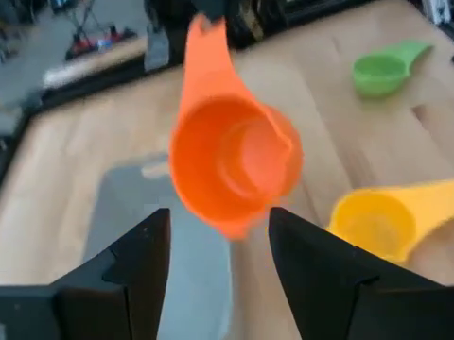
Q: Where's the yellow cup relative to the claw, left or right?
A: For the yellow cup, it's right.
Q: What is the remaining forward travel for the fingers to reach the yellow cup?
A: 149mm forward.
